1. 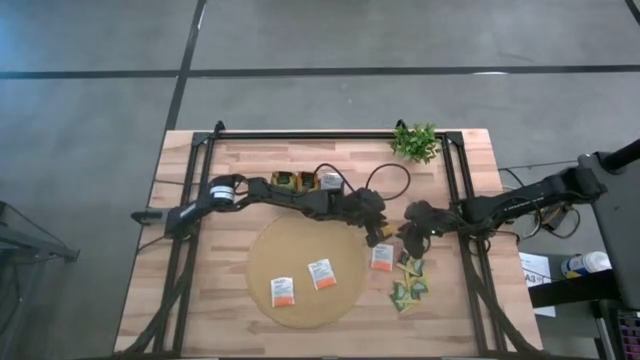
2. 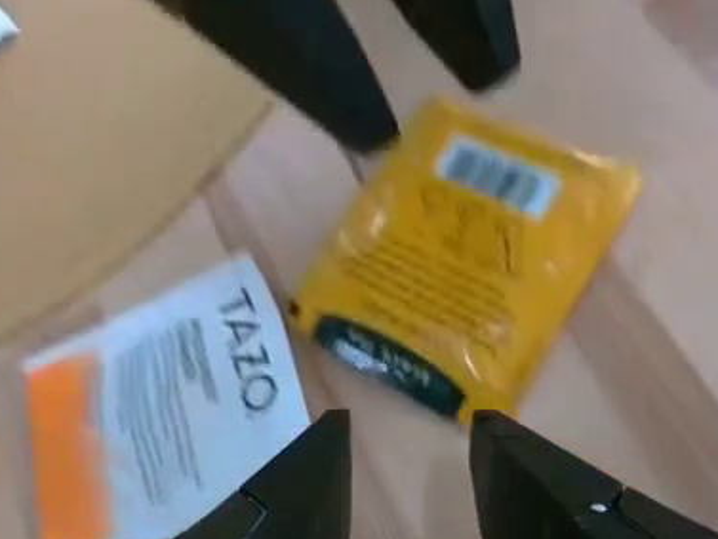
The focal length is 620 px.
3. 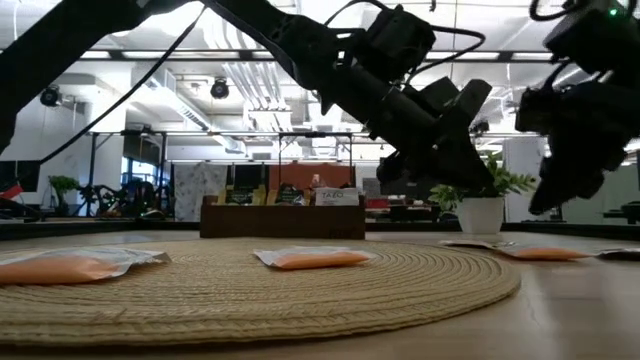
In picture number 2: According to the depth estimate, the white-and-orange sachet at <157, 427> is 166 millimetres from the camera.
